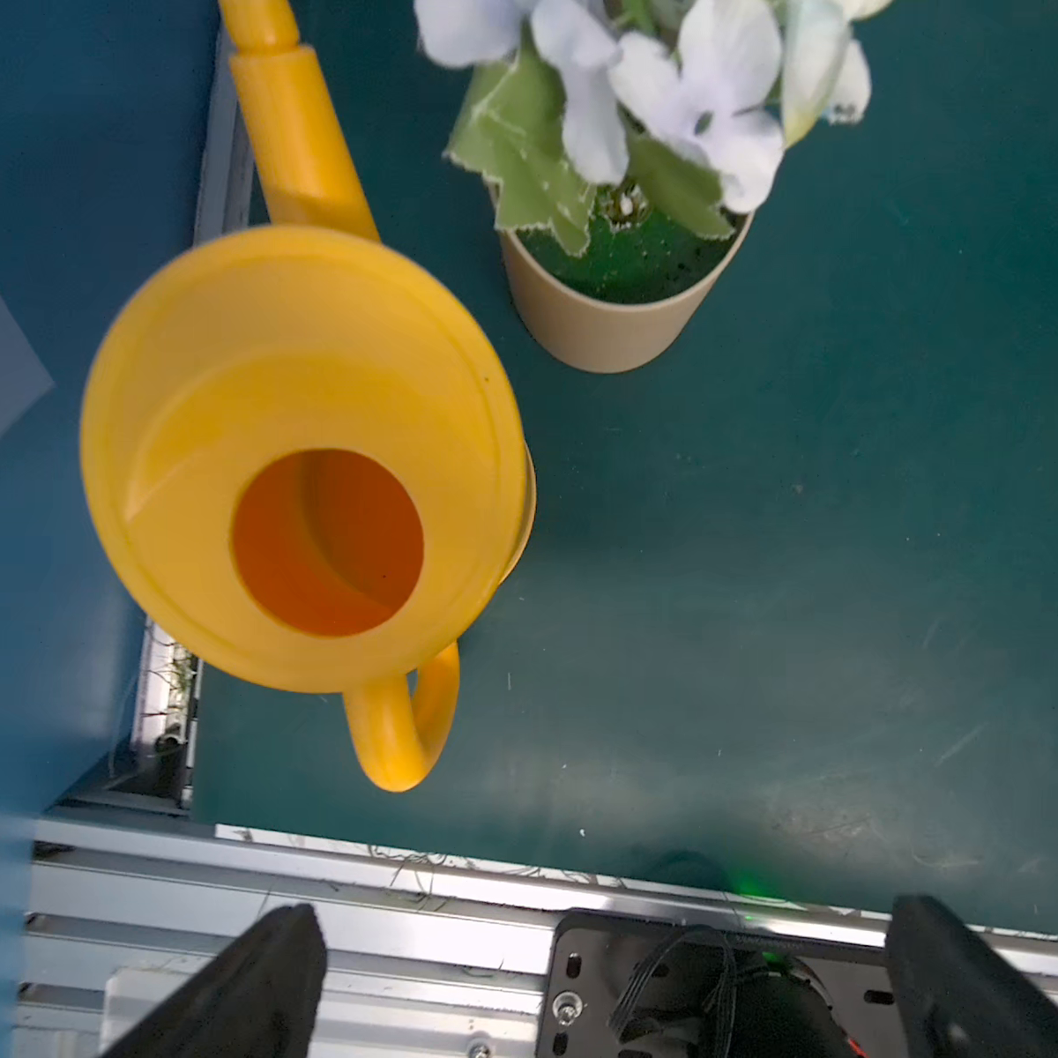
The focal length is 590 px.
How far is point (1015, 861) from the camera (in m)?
0.29
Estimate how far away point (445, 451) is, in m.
0.12
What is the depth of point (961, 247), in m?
0.26
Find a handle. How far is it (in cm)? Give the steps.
Location: (309, 178)
Edge pixels: (249, 137), (332, 108)
Apparent size = √((332 - 249)² + (137 - 108)²) = 88 px
Real size ≈ 1.8 cm
Depth = focal length · real size / apparent size = 590 · 1.8 / 88 = 12.1 cm
